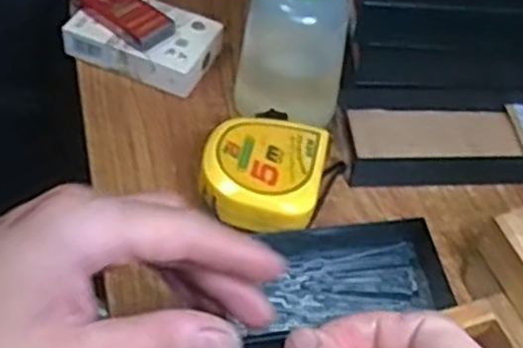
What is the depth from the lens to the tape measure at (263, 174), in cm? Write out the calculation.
Opposite edges: (198, 174), (323, 174)
Physical span parallel to the image plane ≈ 7.0 cm
Span in pixels = 323 − 198 = 125 px
Focal length ≈ 760 px
Distance = focal length × physical span ÷ span in pixels = 760 × 7.0 ÷ 125 = 42.6 cm
